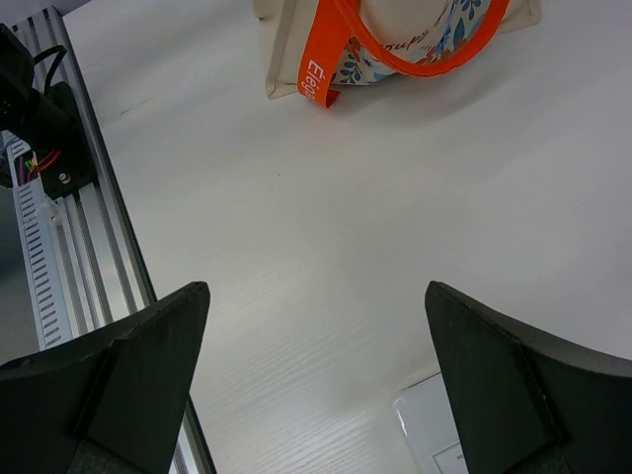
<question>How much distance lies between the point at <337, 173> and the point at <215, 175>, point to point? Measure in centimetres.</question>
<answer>14.8 cm</answer>
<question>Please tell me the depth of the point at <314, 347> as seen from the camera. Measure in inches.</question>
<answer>14.5 in</answer>
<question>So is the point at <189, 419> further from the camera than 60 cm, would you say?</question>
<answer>No</answer>
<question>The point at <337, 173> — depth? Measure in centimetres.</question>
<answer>43.3 cm</answer>
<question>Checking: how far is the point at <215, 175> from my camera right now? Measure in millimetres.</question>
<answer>465 mm</answer>
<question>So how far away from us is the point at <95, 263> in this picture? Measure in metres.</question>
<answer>0.451 m</answer>
